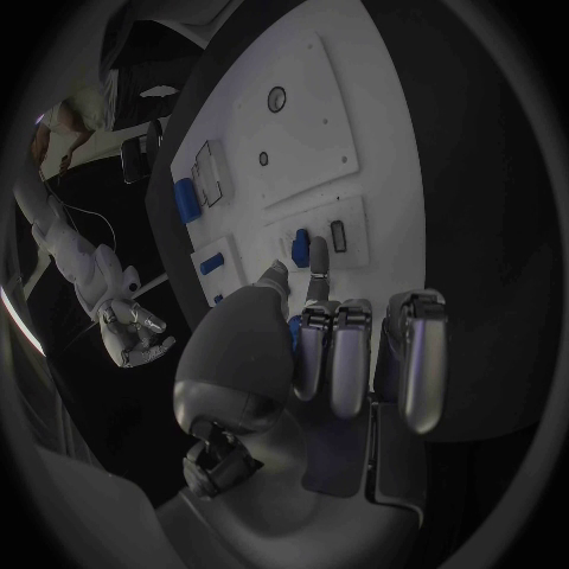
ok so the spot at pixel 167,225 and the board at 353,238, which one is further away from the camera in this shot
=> spot at pixel 167,225
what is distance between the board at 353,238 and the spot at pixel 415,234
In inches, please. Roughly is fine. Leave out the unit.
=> 2
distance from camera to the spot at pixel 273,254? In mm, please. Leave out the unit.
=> 185
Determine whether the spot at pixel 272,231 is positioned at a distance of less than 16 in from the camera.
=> yes
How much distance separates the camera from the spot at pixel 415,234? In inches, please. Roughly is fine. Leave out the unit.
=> 4
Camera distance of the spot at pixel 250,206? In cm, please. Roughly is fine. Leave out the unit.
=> 19
